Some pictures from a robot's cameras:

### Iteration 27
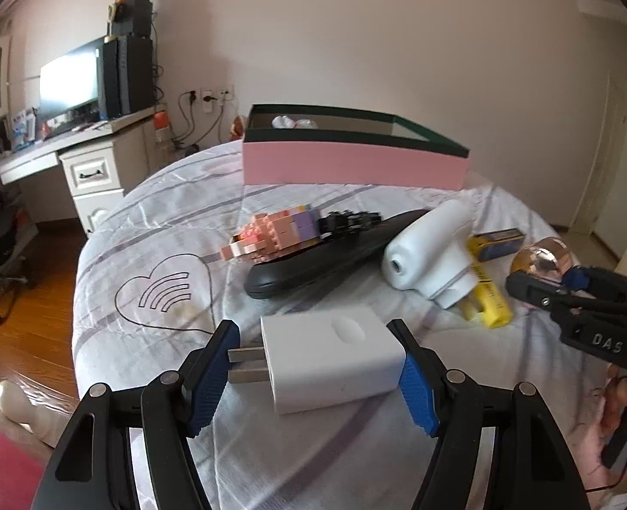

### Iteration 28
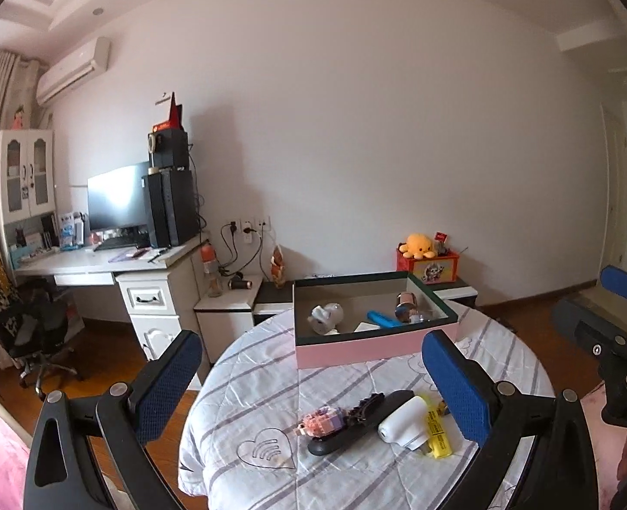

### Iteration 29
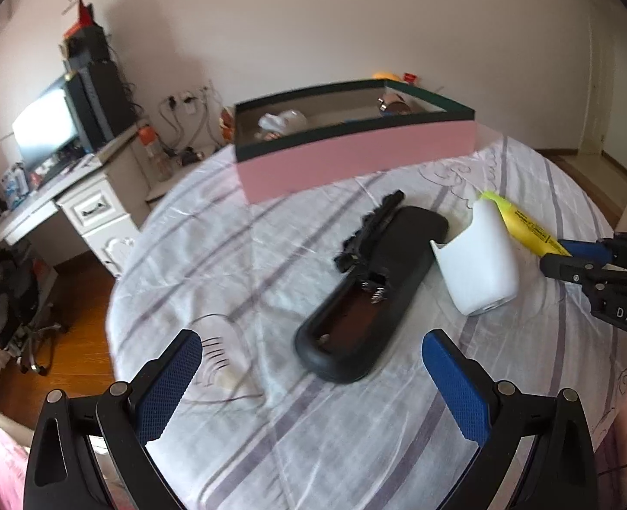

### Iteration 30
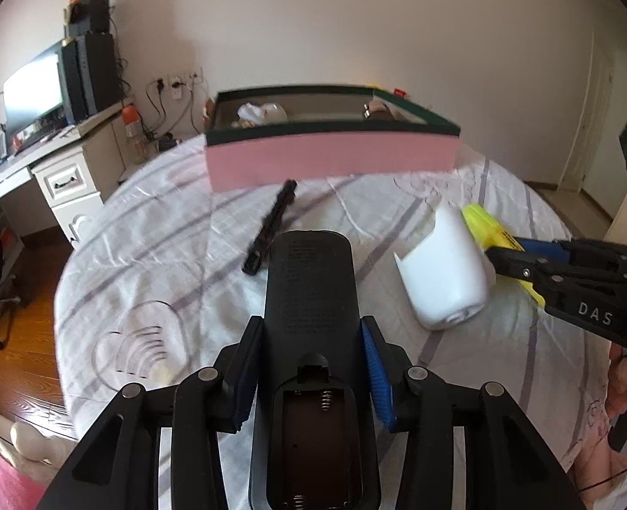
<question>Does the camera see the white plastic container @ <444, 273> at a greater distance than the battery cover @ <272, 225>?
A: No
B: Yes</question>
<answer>A</answer>
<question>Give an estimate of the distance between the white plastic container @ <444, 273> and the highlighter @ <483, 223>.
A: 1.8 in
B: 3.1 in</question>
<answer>B</answer>
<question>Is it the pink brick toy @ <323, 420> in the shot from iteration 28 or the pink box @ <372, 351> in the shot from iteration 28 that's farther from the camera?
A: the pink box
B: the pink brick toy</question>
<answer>A</answer>
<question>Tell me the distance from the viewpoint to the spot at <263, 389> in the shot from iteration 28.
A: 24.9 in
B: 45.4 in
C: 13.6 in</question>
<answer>C</answer>
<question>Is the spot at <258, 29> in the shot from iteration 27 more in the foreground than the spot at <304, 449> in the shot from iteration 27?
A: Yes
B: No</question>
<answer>B</answer>
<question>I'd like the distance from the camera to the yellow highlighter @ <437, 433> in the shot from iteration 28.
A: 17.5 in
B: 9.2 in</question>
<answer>B</answer>
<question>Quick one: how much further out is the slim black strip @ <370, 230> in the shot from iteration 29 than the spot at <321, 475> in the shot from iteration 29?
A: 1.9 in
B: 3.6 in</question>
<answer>B</answer>
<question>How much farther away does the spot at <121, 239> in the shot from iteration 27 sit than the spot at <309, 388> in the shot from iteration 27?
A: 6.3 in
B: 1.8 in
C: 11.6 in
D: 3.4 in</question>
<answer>D</answer>
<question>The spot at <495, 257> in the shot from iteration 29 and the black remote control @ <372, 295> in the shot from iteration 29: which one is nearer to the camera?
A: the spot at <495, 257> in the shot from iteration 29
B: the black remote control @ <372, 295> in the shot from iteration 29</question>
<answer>A</answer>
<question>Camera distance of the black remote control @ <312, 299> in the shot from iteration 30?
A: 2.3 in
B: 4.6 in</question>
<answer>B</answer>
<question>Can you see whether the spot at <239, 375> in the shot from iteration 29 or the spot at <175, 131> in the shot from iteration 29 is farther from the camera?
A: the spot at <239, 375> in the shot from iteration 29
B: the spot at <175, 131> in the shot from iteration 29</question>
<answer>B</answer>
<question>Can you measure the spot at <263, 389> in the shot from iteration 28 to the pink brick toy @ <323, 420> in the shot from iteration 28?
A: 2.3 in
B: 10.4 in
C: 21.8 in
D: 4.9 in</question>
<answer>D</answer>
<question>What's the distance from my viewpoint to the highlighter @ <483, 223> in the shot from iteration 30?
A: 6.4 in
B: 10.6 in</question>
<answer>A</answer>
